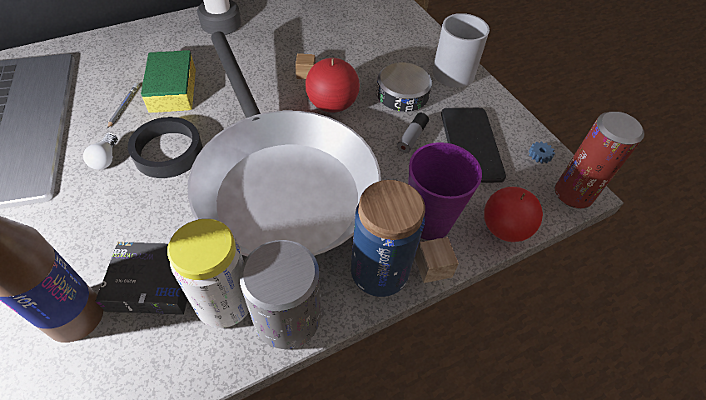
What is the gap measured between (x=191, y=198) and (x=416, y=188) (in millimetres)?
268

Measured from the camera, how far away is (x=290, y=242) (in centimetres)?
45.5

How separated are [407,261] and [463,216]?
0.165m

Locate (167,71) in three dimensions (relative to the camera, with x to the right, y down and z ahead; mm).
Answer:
(-281, -195, 705)

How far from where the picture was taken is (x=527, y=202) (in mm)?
554

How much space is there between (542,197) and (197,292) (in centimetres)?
46.2

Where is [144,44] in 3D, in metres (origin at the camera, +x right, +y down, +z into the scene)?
(-0.359, -0.267, 0.802)

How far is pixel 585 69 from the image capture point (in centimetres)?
199.1

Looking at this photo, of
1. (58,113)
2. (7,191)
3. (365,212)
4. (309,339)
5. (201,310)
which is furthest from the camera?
(58,113)

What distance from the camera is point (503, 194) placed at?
0.565 metres

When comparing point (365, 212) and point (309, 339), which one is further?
point (309, 339)

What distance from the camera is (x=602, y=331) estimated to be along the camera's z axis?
4.252 feet

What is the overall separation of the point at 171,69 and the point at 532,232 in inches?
22.29

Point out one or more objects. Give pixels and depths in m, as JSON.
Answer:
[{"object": "cup", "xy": [443, 179], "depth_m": 0.584}, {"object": "jar", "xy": [386, 237], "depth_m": 0.438}, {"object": "cube", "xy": [304, 65], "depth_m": 0.742}]

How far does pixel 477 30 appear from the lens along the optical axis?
74.7 centimetres

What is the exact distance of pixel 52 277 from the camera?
1.390 ft

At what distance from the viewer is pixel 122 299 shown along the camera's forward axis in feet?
1.626

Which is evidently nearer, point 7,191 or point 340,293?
point 340,293
